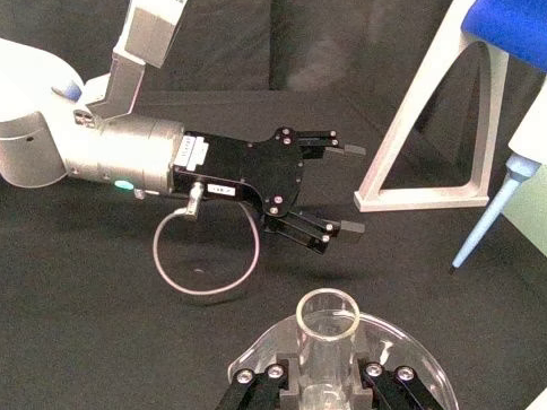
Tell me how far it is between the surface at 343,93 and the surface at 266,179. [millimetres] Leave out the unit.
509

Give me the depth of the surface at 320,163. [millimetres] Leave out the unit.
581

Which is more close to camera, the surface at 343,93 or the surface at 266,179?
surface at 266,179

